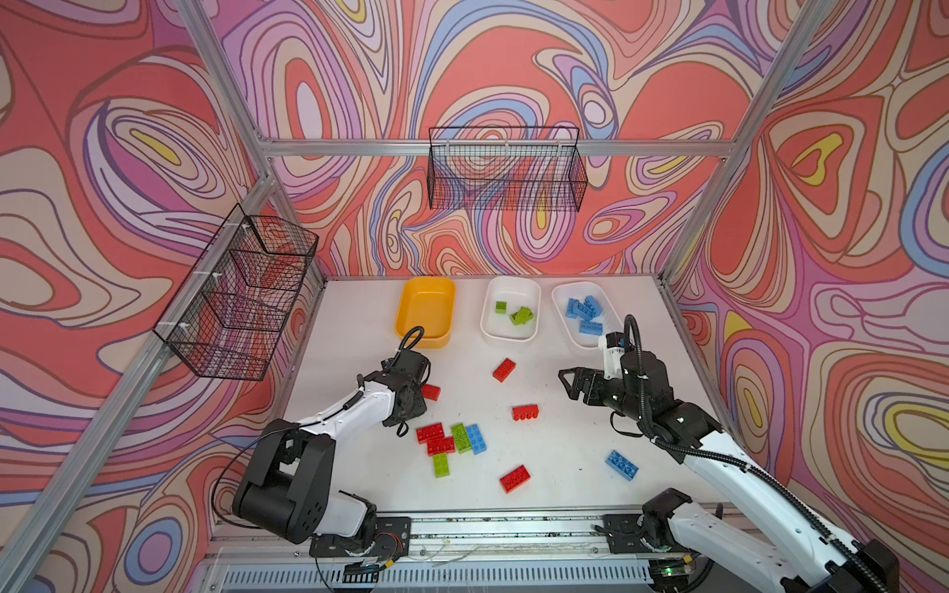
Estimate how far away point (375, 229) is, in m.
1.15
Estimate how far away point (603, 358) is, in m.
0.71
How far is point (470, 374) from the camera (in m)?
1.13
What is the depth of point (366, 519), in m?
0.66
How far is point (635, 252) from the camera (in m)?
1.23
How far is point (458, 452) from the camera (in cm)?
86.0
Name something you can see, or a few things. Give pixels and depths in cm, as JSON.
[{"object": "blue lego brick", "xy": [589, 328], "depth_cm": 108.5}, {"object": "small green lego brick", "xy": [525, 315], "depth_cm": 108.9}, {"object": "blue lego brick", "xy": [574, 308], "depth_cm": 111.4}, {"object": "blue lego brick", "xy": [588, 311], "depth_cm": 111.6}, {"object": "blue lego brick cluster", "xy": [475, 433], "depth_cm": 87.5}, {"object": "green lego brick cluster", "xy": [462, 441], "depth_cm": 86.2}]
